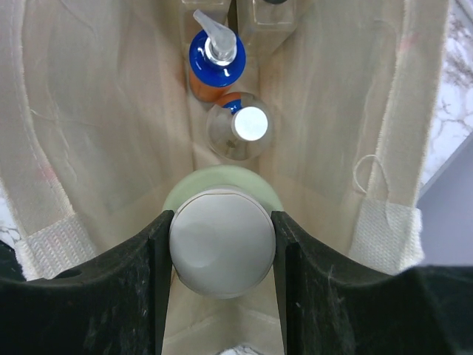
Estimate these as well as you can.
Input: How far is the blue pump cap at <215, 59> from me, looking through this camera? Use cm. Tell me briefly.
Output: In this image, the depth of the blue pump cap at <215, 59> is roughly 25.4 centimetres.
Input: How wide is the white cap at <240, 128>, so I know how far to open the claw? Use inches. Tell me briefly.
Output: The width across the white cap at <240, 128> works out to 1.3 inches.
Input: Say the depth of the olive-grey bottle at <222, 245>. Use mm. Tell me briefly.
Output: In this image, the depth of the olive-grey bottle at <222, 245> is roughly 122 millimetres.
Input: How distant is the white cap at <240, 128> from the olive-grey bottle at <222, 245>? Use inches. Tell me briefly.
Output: distance from the olive-grey bottle at <222, 245> to the white cap at <240, 128> is roughly 6.0 inches
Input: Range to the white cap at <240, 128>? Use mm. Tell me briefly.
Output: From where the picture was taken, the white cap at <240, 128> is about 256 millimetres away.
